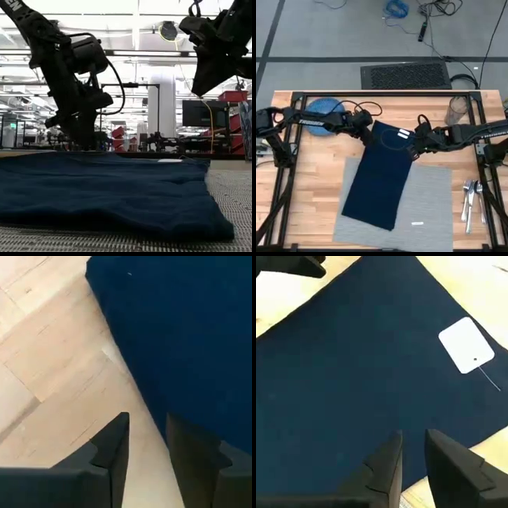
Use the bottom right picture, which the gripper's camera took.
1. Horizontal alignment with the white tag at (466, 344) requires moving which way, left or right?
Right, judging by the image.
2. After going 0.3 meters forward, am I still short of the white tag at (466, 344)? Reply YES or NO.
NO
